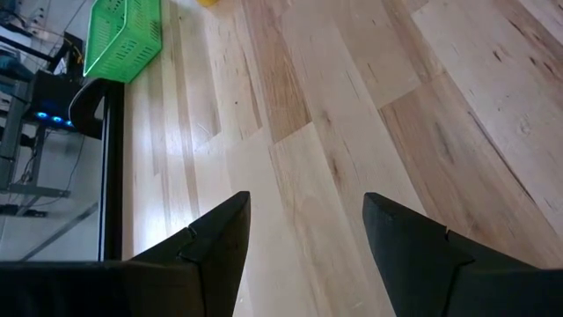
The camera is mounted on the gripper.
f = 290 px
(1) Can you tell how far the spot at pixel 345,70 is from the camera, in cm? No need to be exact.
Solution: ~20 cm
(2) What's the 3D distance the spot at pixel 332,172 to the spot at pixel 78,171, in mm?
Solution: ~3085 mm
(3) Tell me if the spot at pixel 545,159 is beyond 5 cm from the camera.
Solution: Yep
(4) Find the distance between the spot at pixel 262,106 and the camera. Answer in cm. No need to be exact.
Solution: ~25 cm
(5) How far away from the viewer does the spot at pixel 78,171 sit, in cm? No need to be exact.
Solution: ~260 cm
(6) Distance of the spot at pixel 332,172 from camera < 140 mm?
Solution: Nope
